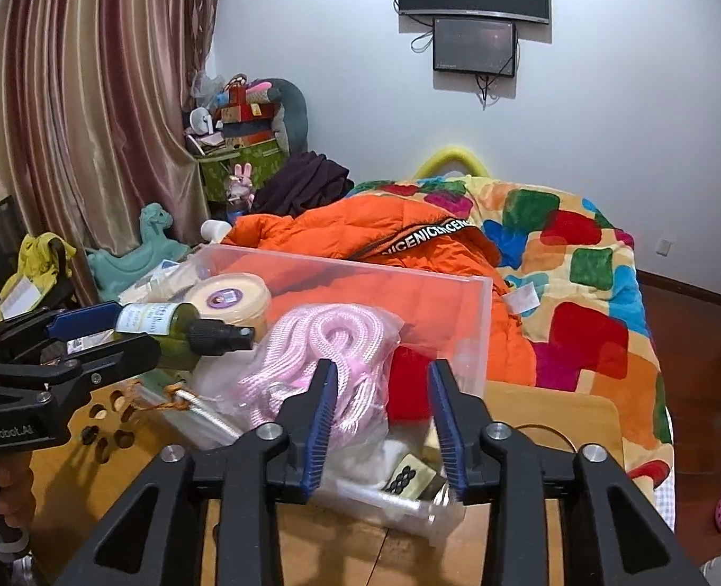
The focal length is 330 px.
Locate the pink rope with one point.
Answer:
(322, 351)

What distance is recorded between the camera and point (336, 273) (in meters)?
0.252

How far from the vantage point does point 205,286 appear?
24.2 cm

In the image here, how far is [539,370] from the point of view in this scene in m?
0.427

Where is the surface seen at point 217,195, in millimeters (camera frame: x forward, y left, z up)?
(1748, 854, 574)

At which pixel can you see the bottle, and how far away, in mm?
[174,327], 165 mm

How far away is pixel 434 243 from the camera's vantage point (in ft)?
1.307

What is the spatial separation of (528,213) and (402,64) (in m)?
1.167

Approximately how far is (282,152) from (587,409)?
186.8cm

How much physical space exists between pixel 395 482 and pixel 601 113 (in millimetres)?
1755

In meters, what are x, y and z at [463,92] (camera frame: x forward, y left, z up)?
(1.348, -0.502, 0.997)

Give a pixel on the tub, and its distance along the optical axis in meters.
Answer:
(235, 298), 0.228 meters

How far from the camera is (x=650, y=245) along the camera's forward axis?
4.244ft

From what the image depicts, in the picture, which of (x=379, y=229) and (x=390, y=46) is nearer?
(x=379, y=229)

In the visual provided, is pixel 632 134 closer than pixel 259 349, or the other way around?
pixel 259 349

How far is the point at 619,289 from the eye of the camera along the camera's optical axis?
0.490m

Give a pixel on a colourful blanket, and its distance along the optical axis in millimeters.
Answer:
(571, 255), 585 millimeters

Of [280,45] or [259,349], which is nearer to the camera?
[259,349]

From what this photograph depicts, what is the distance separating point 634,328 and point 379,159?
1.586m

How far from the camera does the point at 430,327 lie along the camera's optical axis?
0.250 metres

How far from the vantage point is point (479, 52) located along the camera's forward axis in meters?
1.134
